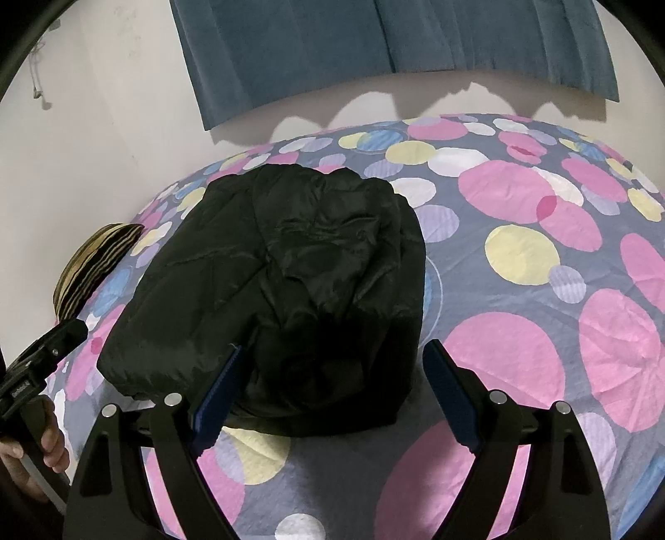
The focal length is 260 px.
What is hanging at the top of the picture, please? It is a blue-grey curtain hanging against the pale wall.
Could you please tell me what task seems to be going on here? Handling or folding a padded fabric item
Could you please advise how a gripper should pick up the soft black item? Pinch a fold of fabric gently
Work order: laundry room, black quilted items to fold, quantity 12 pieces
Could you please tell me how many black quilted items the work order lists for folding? 12 pieces
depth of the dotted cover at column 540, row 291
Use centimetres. Looks like 19.0 cm.
